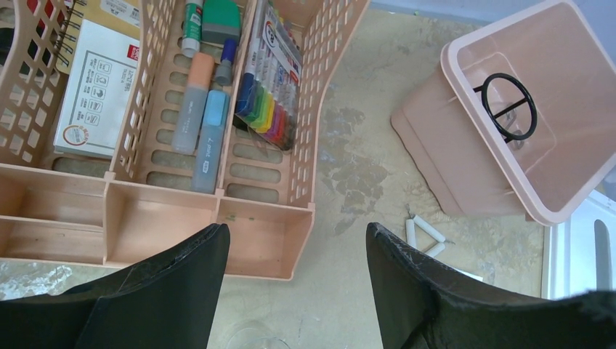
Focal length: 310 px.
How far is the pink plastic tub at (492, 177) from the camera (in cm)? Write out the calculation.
Actual size ≈ 21.0 cm
Edges: (467, 35), (572, 211)
Apparent size = √((572 - 467)² + (211 - 35)²) = 205 px
Depth = focal length · actual size / apparent size = 310 · 21.0 / 205 = 31.8 cm
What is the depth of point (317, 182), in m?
0.383
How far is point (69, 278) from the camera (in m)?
0.275
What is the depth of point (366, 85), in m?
0.447
